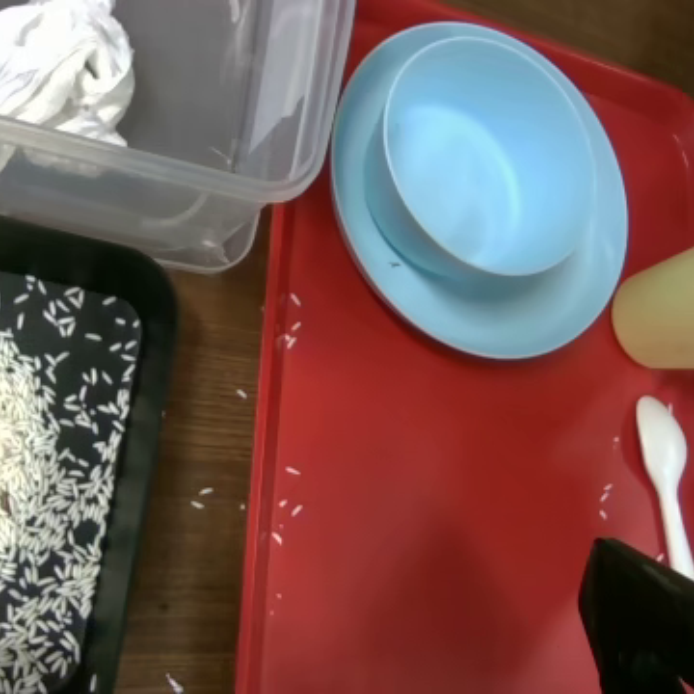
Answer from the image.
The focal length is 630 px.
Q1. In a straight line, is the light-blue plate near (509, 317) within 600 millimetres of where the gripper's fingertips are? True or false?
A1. true

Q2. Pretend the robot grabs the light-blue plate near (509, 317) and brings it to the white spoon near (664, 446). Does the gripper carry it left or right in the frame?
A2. right

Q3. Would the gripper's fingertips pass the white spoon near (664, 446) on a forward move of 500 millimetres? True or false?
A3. true

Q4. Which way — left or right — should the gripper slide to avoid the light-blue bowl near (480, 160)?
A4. left

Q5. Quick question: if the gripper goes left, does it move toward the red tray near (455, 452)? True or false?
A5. false

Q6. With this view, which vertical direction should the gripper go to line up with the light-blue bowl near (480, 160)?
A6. up

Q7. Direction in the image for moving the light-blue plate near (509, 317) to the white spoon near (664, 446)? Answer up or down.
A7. down

